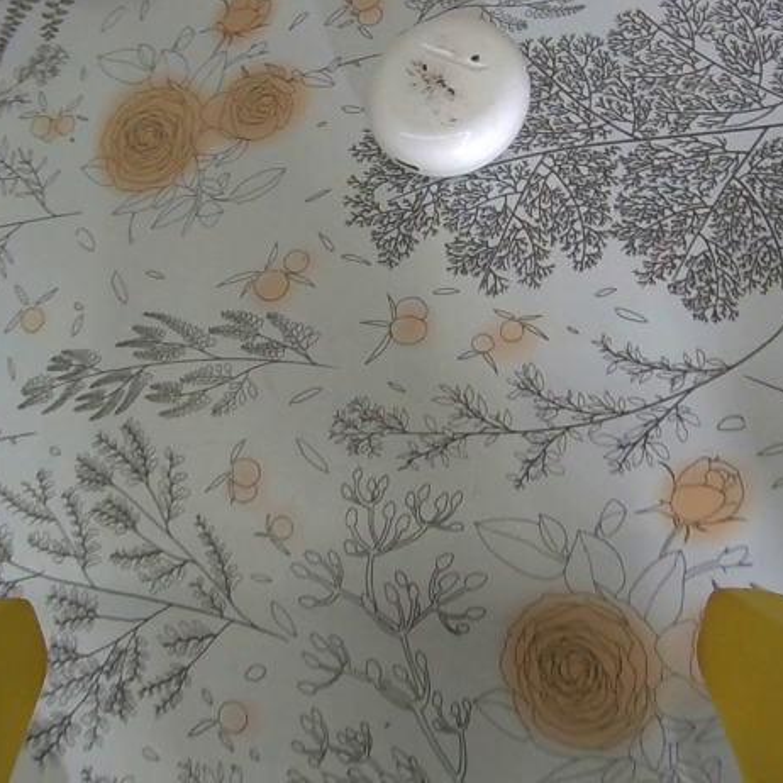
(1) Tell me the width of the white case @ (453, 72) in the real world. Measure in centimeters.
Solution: Roughly 4.7 cm.
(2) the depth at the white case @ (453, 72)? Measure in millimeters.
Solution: Roughly 191 mm.
